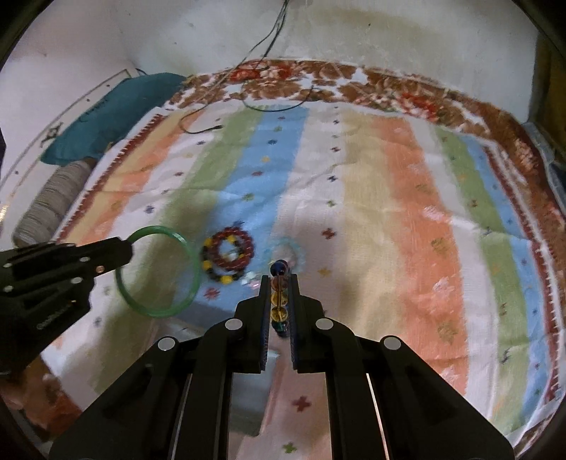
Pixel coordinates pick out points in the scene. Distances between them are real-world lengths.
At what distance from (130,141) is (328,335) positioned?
82.3 centimetres

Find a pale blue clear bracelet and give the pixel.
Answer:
(291, 244)

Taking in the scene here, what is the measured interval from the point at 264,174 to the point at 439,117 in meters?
0.637

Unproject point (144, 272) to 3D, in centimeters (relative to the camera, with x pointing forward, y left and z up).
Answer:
(29.1, 21.8, -6.5)

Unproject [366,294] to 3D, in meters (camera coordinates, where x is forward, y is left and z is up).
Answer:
(0.255, -0.107, -0.080)

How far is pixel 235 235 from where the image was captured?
326 mm

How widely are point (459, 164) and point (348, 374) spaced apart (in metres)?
0.595

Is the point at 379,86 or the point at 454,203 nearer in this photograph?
the point at 454,203

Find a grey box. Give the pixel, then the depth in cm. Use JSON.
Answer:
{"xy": [248, 389], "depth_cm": 19.5}

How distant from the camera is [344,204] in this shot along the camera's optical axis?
13.31 inches

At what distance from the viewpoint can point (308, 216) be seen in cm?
33.1

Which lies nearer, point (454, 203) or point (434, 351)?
point (434, 351)

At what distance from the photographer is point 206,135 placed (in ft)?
1.671

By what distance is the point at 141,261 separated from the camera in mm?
303

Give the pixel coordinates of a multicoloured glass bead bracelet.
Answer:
(278, 301)

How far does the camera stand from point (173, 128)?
0.567m

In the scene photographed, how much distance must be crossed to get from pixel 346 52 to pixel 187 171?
2.476 ft

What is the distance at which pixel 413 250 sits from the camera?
283 mm

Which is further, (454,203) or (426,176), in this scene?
(426,176)

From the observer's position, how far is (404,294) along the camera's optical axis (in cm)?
25.1
